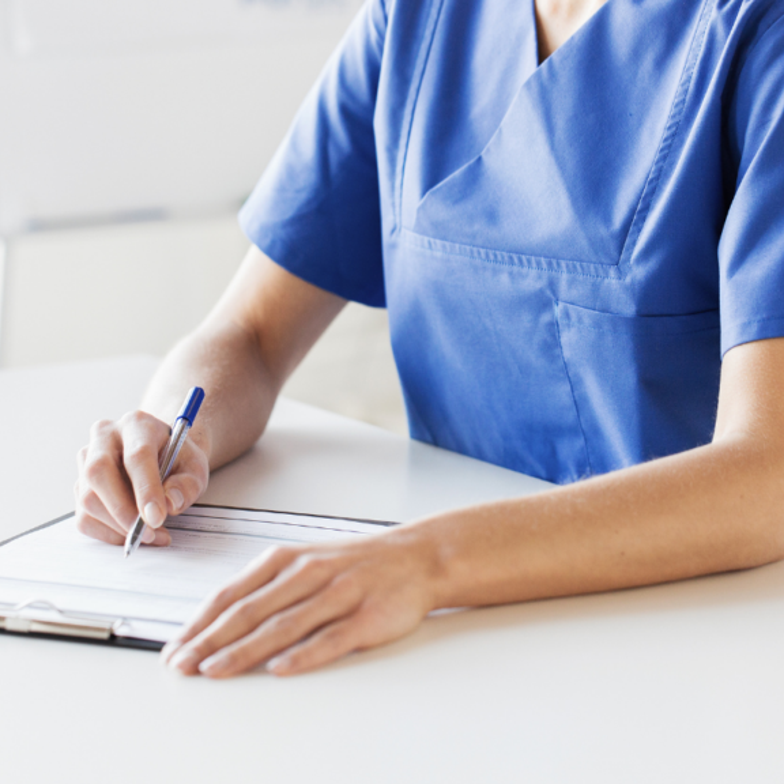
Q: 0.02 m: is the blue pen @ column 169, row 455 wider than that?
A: No.
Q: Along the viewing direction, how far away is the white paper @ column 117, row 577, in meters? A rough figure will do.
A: Around 1.12 m.
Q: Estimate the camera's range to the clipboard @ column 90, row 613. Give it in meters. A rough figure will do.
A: That's 1.06 m.
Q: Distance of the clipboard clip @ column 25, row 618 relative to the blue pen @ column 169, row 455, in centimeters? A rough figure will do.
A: roughly 23 cm
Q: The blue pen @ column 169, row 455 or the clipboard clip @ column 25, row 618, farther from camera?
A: It would be the blue pen.
